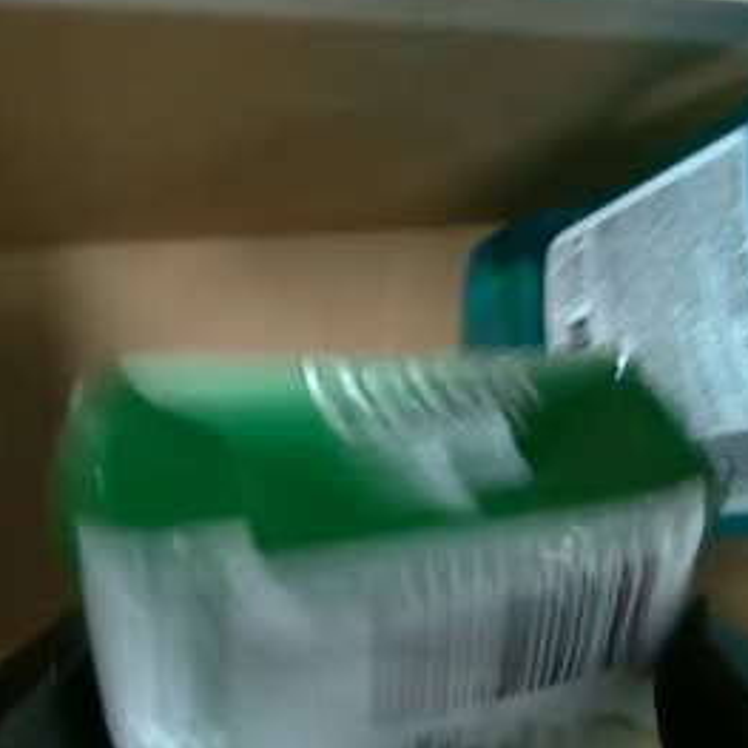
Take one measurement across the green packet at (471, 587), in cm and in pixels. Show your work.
Physical size ≈ 5.0 cm
Opposite edges: (83, 595), (688, 584)
Size in the image = √((688 - 83)² + (595 - 584)²) = 605 px
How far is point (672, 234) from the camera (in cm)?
14.9
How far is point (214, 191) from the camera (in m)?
0.177
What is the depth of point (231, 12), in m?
0.119
